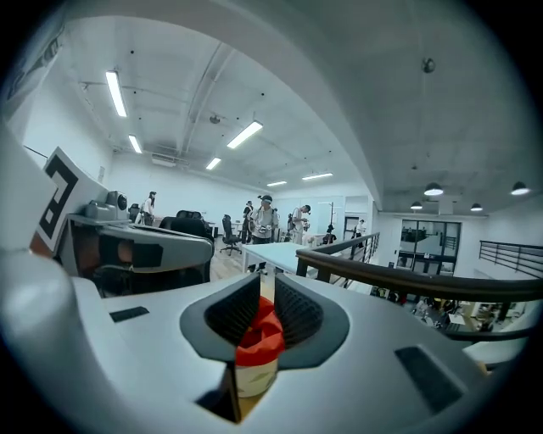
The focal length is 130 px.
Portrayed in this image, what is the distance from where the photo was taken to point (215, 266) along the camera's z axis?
106.58 inches

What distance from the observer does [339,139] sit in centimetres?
125.3

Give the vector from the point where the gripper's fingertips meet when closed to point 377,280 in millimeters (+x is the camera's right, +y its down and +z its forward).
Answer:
(463, 231, 300)

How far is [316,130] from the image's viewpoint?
298.1cm

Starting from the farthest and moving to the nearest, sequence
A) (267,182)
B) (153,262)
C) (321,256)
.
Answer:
(267,182), (321,256), (153,262)

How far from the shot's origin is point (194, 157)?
468.6 cm

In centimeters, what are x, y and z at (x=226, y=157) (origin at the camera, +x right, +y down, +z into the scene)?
(-170.8, -228.3, 483.3)

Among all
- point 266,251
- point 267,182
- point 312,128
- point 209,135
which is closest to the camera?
point 266,251

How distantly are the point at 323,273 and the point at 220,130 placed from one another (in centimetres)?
417.3

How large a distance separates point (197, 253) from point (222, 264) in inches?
124.71

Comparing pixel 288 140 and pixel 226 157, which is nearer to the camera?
pixel 288 140

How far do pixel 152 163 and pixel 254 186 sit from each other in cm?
464.3

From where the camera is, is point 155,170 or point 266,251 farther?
point 155,170

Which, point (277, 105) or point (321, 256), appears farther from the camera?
point (277, 105)

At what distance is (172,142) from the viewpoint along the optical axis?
3.58 metres

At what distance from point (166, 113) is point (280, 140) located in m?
3.31

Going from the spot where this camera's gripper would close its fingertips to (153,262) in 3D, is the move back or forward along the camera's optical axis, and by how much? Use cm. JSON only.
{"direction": "back", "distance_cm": 2.8}

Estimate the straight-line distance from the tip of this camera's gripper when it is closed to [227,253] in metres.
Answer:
4.00

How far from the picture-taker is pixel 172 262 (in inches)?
3.59

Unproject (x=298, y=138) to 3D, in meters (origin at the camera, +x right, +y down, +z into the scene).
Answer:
(0.885, -2.219, 3.439)

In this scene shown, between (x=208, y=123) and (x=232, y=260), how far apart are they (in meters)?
3.79

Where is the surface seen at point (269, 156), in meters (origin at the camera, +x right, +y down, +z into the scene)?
(0.041, -2.175, 4.650)

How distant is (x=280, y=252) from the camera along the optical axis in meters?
1.64

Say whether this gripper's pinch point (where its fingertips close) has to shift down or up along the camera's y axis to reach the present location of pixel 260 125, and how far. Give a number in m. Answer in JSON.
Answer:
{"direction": "up", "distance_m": 1.651}

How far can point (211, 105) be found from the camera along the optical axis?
2.31 m

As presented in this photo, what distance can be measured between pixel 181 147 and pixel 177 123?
1.20 meters

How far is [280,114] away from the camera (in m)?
2.60
